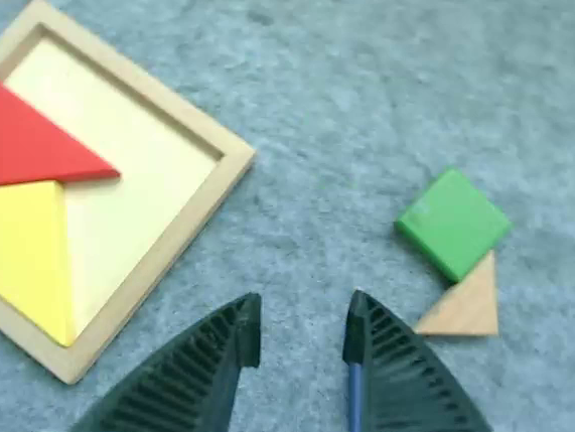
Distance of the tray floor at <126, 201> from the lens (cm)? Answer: roughly 19.5 centimetres
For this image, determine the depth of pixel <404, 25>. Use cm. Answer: roughly 21.7 centimetres
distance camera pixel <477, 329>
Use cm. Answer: roughly 18.3 centimetres
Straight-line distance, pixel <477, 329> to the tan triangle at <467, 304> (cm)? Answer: roughly 1.1 centimetres
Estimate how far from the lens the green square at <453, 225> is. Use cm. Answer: roughly 19.0 centimetres
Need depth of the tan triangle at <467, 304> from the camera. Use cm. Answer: roughly 18.4 centimetres
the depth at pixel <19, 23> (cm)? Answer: roughly 20.3 centimetres
